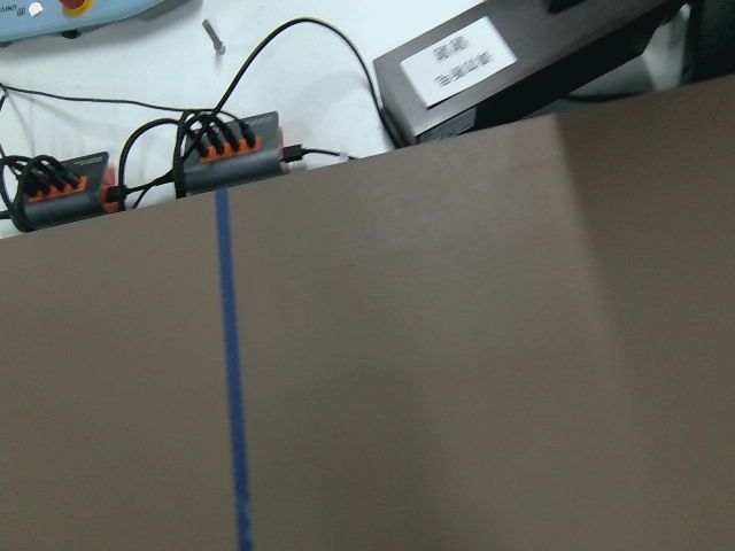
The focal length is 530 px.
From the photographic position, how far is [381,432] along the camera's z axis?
33.3cm

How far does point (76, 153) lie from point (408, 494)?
0.45m

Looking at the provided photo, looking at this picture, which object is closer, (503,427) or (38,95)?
(503,427)

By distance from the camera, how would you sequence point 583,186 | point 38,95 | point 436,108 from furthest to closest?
1. point 38,95
2. point 436,108
3. point 583,186

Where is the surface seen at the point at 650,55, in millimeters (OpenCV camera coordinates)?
(237, -184, 445)

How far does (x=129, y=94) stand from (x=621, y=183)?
0.46m

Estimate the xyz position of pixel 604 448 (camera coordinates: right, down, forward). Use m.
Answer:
(0.138, 0.103, 0.311)

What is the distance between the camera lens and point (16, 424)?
0.37 metres

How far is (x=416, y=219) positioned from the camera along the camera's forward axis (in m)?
0.36

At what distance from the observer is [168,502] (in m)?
0.34

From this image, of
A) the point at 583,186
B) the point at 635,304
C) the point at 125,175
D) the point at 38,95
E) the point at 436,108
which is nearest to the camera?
the point at 635,304

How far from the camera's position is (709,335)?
317mm

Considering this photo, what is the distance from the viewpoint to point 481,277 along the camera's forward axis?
0.35 metres

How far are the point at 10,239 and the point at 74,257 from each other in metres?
0.06

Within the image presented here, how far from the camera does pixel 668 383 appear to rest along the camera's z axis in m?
0.31

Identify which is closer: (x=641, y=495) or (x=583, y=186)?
(x=641, y=495)

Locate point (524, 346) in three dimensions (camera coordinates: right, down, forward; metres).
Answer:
(0.097, 0.045, 0.332)

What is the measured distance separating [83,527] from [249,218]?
0.23 meters

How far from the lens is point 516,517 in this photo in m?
0.31

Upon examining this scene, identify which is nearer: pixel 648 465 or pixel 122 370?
pixel 648 465

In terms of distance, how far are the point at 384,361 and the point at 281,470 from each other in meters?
0.09

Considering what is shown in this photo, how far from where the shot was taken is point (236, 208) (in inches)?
15.17

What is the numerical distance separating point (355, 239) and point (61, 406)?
236mm
